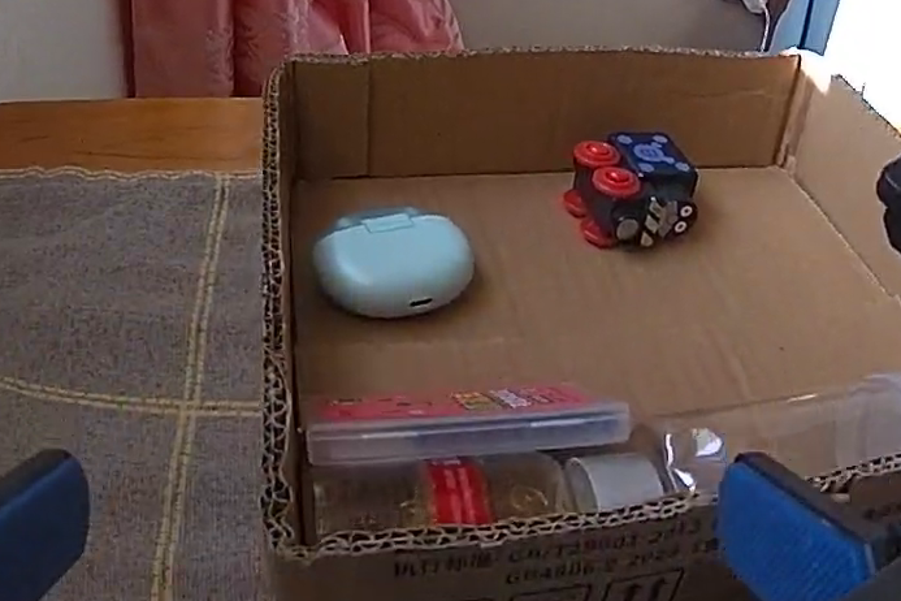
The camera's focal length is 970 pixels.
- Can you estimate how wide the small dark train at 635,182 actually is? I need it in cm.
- 5.5 cm
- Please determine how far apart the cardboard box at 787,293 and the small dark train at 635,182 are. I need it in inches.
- 3.1 in
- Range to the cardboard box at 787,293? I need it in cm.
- 37.7 cm
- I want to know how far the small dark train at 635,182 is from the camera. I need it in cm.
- 38.6 cm
